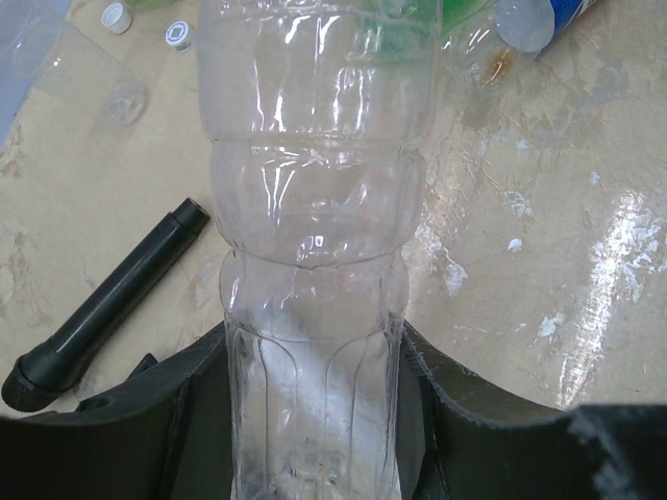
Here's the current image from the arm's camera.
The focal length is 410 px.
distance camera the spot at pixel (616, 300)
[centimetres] 25.7 cm
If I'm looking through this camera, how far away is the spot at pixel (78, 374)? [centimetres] 36.0 cm
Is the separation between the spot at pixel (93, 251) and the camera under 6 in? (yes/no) No
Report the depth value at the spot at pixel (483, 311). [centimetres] 28.1 cm
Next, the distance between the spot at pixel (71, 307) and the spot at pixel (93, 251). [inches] 2.3 in
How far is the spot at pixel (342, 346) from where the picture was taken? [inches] 3.7 in
